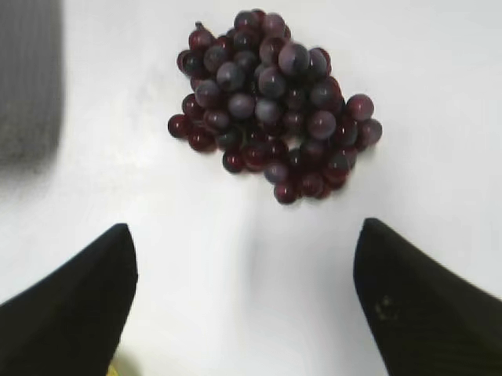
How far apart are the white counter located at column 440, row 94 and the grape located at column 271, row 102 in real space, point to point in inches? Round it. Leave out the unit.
5
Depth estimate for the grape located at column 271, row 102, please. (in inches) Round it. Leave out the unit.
9
